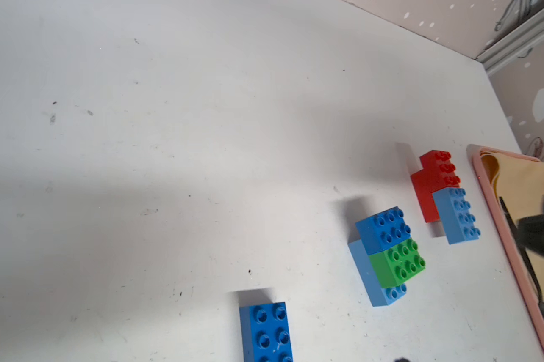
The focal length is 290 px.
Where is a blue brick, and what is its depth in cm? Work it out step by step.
Location: (263, 320)
Edges: (242, 345), (289, 339)
Size in pixels = sqrt((289 - 242)**2 + (345 - 339)**2) = 47 px
True size ~ 3.5 cm
Depth = focal length * true size / size in pixels = 290 * 3.5 / 47 = 21.6 cm
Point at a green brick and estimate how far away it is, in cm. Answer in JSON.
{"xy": [398, 264], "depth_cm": 26.8}
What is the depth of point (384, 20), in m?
0.51
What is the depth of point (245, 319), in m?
0.21
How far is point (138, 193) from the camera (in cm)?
21.8
